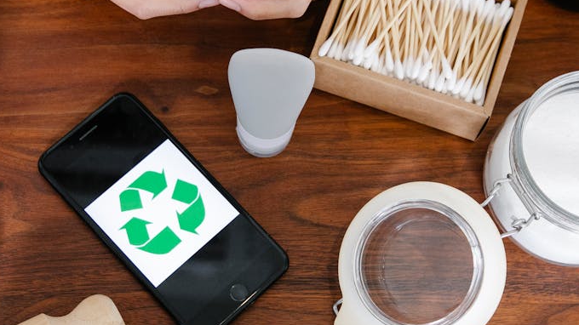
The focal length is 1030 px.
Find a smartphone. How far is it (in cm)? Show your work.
Position in the image: (163, 215)
Opposite edges: (76, 126), (249, 305)
Span in the image = √((249 − 76)² + (305 − 126)²) = 249 px
Physical span ≈ 14.0 cm
Distance from the camera = focal length × physical span / span in the image = 1030 × 14.0 / 249 = 57.9 cm
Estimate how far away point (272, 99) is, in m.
0.550
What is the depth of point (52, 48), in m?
0.614
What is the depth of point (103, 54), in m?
0.614
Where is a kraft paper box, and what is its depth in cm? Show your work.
Position in the image: (405, 90)
Opposite edges: (320, 29), (501, 82)
Span in the image = √((501 − 320)² + (82 − 29)²) = 189 px
Physical span ≈ 10.4 cm
Distance from the camera = focal length × physical span / span in the image = 1030 × 10.4 / 189 = 56.7 cm
